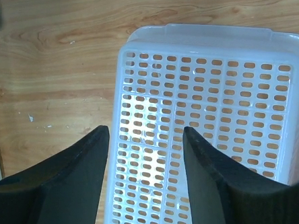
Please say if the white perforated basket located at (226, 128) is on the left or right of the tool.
right
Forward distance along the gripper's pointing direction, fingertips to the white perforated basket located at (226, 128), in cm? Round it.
The white perforated basket located at (226, 128): 7 centimetres.
